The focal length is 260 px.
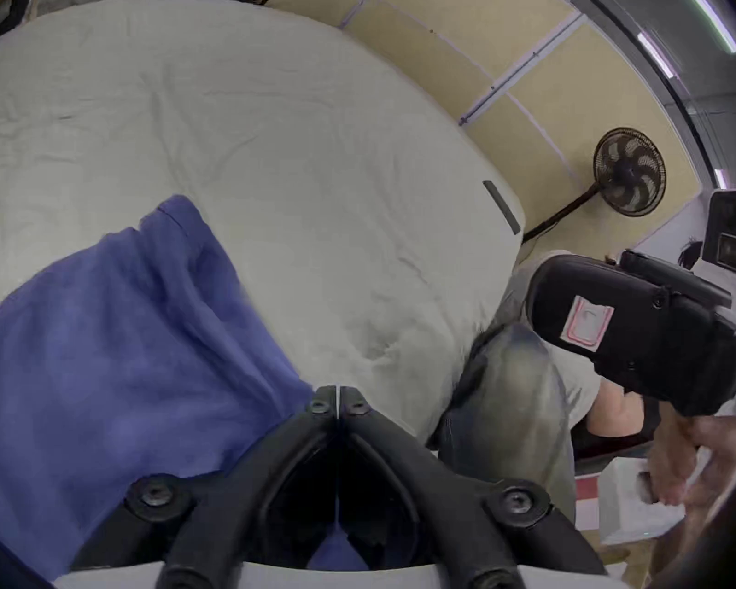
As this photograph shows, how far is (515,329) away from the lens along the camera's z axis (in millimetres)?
274

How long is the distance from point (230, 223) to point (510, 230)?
60.8 cm

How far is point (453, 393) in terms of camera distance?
246 millimetres

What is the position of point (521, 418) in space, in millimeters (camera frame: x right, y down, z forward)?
(147, 119, 207)

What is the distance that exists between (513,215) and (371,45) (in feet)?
4.247

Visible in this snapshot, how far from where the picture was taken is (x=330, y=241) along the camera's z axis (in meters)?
0.215

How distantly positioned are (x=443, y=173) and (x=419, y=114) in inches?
10.01

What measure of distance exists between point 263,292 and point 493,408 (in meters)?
0.227

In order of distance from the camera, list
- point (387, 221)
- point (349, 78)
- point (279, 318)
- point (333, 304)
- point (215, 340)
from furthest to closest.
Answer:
point (349, 78), point (387, 221), point (333, 304), point (279, 318), point (215, 340)

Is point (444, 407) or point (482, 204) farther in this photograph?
point (482, 204)

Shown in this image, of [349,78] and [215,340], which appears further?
[349,78]

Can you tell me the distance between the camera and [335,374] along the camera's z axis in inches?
6.85

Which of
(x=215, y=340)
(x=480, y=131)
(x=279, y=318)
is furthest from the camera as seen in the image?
(x=480, y=131)

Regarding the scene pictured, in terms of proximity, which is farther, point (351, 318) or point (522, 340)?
point (522, 340)

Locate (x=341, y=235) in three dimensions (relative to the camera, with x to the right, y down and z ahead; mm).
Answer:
(-23, -52, 226)

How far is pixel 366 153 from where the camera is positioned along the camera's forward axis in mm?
312

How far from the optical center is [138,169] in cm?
12.9

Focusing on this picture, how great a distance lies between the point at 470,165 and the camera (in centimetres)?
59.0

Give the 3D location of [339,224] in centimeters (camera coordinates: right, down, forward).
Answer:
(-2.5, -6.3, 22.9)

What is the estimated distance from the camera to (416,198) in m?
0.333

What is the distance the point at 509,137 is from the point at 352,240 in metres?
1.212

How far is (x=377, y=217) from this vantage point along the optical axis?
10.52 inches

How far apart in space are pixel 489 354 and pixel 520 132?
1.192 meters
